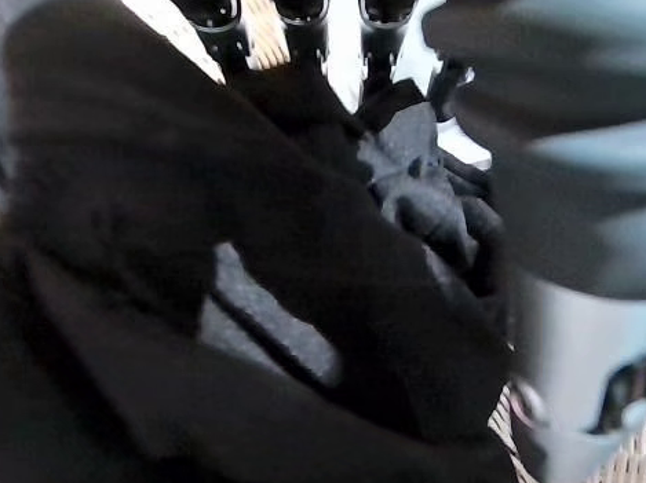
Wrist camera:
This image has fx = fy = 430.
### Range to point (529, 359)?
It's 79 mm away.

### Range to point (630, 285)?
It's 64 mm away.

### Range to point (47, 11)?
It's 107 mm away.

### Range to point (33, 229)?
It's 88 mm away.

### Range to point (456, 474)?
It's 90 mm away.

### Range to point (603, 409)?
It's 78 mm away.

